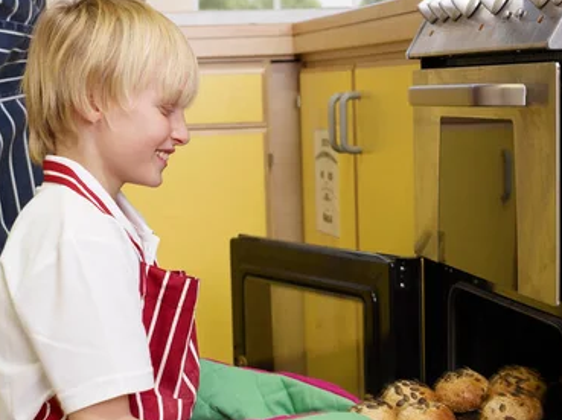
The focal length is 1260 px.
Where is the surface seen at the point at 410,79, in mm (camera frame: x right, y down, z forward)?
(197, -198, 1931)

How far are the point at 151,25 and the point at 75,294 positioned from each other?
310 millimetres

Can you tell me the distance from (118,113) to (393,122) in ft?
2.69

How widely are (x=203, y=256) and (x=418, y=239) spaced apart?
990 millimetres

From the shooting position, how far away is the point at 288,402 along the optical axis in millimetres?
1497

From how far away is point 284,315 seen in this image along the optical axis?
6.51 ft

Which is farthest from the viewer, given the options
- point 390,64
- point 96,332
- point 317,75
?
point 317,75

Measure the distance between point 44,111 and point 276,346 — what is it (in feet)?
2.73

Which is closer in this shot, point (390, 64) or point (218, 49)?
point (390, 64)

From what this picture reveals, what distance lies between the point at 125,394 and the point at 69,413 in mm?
56

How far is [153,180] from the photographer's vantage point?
1.33m

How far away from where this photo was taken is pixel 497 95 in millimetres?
1433

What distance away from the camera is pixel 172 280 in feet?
4.24

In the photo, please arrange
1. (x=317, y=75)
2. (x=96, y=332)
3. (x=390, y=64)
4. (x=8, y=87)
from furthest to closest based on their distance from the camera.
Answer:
(x=317, y=75)
(x=390, y=64)
(x=8, y=87)
(x=96, y=332)

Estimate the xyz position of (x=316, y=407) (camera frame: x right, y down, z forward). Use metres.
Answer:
(0.04, 0.23, 1.47)

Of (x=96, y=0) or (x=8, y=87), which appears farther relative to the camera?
(x=8, y=87)

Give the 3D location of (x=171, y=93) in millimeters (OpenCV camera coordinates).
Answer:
(-115, -122, 1314)

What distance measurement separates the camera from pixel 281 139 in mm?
2715

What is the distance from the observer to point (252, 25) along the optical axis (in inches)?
105

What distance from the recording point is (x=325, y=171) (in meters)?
2.49

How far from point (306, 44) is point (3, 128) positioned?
39.4 inches

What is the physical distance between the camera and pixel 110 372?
1.17 metres

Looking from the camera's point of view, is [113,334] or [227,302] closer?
[113,334]
